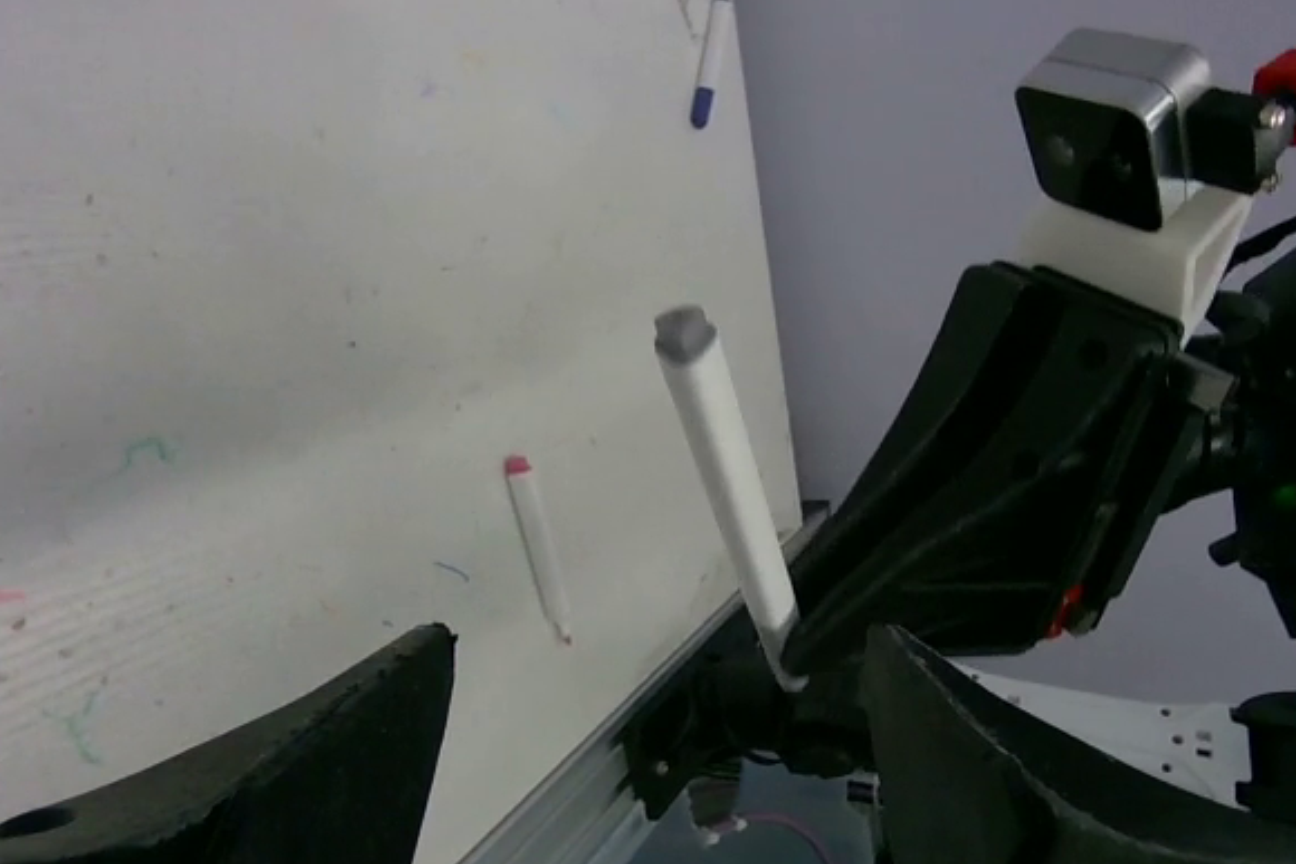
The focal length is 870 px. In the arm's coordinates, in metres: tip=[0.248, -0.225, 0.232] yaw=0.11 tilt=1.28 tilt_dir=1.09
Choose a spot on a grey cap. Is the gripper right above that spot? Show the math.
Grey cap: pixel (687, 331)
Where the gripper would land: (4, 593)
Error right in the image ~ 0.010 m
Error up in the image ~ 0.054 m
Image right, in the arm's axes = (cos(yaw), sin(yaw)) = (cos(0.11), sin(0.11)) = (0.994, 0.110)
Image up, in the arm's axes = (-sin(yaw), cos(yaw)) = (-0.110, 0.994)
Move = error right * image right + error up * image up = 0.010 * (0.994, 0.110) + 0.054 * (-0.110, 0.994) = (0.004, 0.055) m
Goal = tip + move = (0.248, -0.225) + (0.004, 0.055) = (0.252, -0.170) m
Length of the move = sqrt(0.004**2 + 0.055**2) = 0.055 m
Lined up (within 0.02 m)? 0.055 >= 0.02, so no
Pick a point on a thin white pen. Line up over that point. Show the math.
Thin white pen: pixel (521, 483)
Where the gripper would land: (4, 593)
Error right in the image ~ 0.226 m
Error up in the image ~ 0.049 m
Image right, in the arm's axes = (cos(yaw), sin(yaw)) = (cos(0.11), sin(0.11)) = (0.994, 0.110)
Image up, in the arm's axes = (-sin(yaw), cos(yaw)) = (-0.110, 0.994)
Move = error right * image right + error up * image up = 0.226 * (0.994, 0.110) + 0.049 * (-0.110, 0.994) = (0.219, 0.074) m
Goal = tip + move = (0.248, -0.225) + (0.219, 0.074) = (0.467, -0.151) m
Length of the move = sqrt(0.219**2 + 0.074**2) = 0.231 m
Lined up before the move (within 0.02 m)? 0.231 >= 0.02, so no
